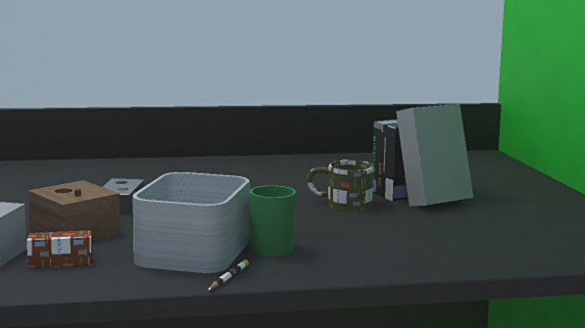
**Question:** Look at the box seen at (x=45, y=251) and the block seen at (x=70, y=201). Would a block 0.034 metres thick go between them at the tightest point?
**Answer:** Yes.

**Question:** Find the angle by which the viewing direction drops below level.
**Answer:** 13°.

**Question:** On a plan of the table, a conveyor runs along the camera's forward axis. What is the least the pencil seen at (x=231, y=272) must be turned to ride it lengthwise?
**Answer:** 23°.

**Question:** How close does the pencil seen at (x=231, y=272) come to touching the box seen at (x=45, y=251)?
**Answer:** 0.189 metres.

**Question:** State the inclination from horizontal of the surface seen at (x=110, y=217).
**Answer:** 90°.

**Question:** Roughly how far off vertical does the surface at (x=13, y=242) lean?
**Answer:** 0°.

